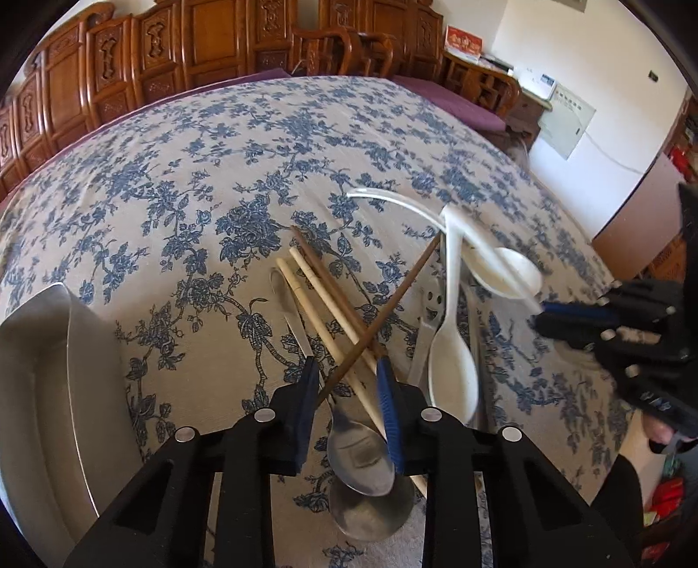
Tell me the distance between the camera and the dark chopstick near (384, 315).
That's 0.159 m.
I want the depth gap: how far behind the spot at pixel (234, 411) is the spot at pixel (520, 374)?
Depth difference is 0.033 m.
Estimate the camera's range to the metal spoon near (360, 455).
Around 0.121 m.
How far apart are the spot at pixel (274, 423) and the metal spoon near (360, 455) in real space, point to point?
Roughly 0.070 m.
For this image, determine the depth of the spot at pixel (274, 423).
It's about 0.073 m away.
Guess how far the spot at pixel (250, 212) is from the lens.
0.196 m from the camera.
